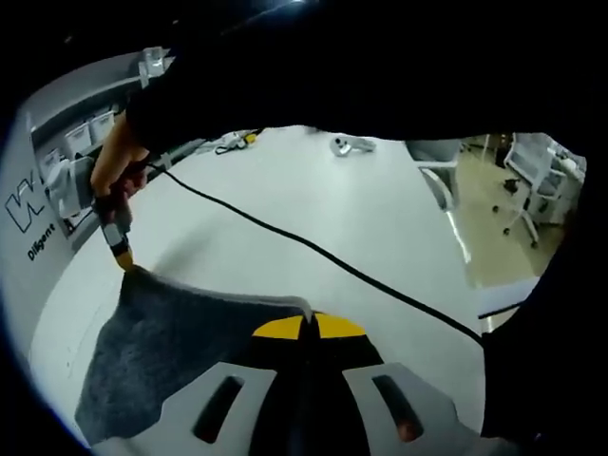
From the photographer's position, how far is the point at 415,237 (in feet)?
0.827

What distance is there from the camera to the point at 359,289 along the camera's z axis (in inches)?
8.19

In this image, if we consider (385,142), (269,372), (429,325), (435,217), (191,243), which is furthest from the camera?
(385,142)

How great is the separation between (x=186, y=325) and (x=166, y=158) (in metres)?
2.465

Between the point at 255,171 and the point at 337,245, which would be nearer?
the point at 337,245

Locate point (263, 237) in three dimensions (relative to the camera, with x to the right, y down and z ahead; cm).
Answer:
(-6.7, 1.6, 30.4)

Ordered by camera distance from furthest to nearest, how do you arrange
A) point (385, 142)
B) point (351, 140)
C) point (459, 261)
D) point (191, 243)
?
point (385, 142), point (351, 140), point (191, 243), point (459, 261)

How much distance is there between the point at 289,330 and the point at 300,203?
28.9 centimetres

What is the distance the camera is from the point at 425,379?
0.115m

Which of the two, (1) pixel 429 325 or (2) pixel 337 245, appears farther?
(2) pixel 337 245

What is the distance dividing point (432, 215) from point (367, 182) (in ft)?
0.510

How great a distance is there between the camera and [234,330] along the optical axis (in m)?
0.165

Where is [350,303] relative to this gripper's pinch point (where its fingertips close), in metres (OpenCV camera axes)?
(0.047, 0.029, 0.072)

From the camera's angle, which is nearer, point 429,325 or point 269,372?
point 269,372

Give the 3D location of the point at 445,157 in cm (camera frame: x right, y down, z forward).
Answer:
(55.8, -28.5, 64.6)

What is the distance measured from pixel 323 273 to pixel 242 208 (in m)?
0.232

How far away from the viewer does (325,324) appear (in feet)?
0.330

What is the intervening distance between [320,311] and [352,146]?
47.6 centimetres

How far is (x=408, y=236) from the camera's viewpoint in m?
0.257

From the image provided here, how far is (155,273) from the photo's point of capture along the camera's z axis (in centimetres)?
27.3

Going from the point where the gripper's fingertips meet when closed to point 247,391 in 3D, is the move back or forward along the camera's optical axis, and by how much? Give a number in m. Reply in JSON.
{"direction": "back", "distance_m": 0.077}

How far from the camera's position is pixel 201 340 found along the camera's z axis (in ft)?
0.524

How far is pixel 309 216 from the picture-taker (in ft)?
1.089

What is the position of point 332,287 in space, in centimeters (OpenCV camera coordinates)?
(2.7, 6.6, 21.6)

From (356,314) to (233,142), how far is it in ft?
2.963

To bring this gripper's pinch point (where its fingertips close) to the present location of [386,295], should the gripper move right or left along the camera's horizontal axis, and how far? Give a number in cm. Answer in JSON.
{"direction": "right", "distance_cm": 8.6}

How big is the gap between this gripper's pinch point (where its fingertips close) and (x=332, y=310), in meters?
0.083
